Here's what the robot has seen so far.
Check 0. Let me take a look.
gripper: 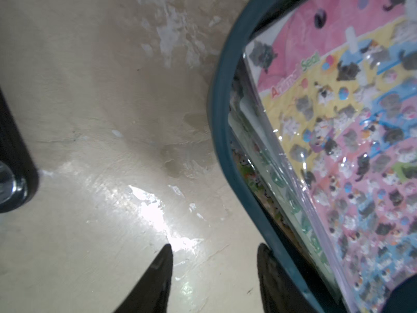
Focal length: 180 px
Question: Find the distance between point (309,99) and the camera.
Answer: 97 mm

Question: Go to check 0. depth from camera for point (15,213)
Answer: 118 mm

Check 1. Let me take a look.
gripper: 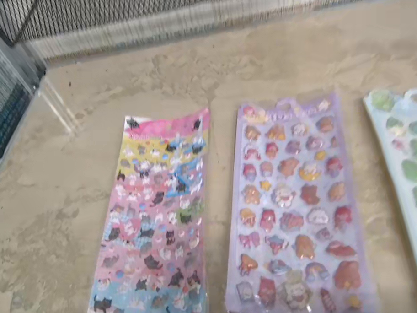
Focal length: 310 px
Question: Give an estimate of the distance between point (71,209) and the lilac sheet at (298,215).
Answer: 211 mm

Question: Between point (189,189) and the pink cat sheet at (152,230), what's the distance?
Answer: 48 mm

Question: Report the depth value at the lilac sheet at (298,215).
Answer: 239 mm

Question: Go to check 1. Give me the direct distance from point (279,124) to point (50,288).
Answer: 246 mm

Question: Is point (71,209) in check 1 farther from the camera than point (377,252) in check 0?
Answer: Yes

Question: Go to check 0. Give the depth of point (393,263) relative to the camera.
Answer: 138 mm

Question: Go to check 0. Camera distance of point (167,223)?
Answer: 143 mm

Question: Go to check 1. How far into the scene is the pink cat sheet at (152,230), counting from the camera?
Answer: 253 mm

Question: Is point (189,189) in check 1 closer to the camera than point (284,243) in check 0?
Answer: No

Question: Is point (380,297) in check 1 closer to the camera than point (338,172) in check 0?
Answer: No

